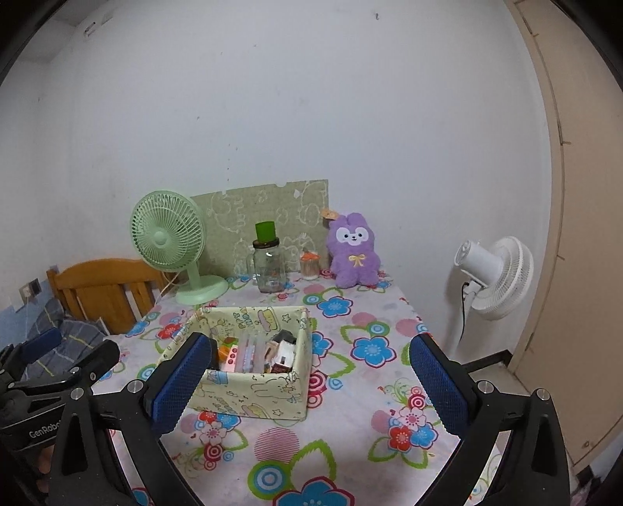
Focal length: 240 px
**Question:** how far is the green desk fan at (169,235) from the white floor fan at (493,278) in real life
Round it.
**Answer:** My estimate is 0.91 meters.

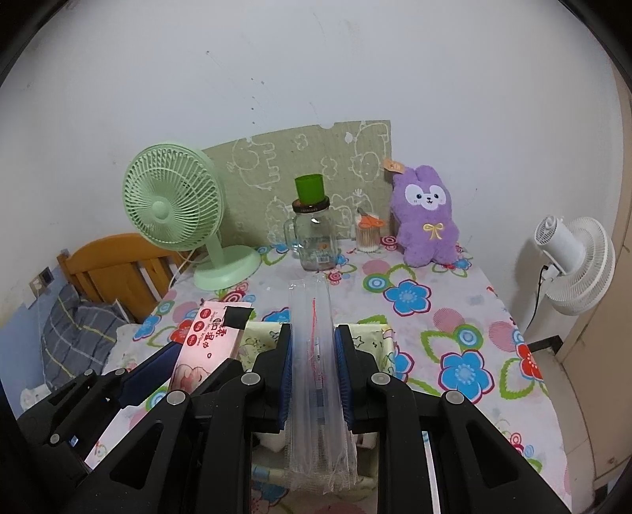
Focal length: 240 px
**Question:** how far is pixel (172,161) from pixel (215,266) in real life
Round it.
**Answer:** My estimate is 0.27 meters.

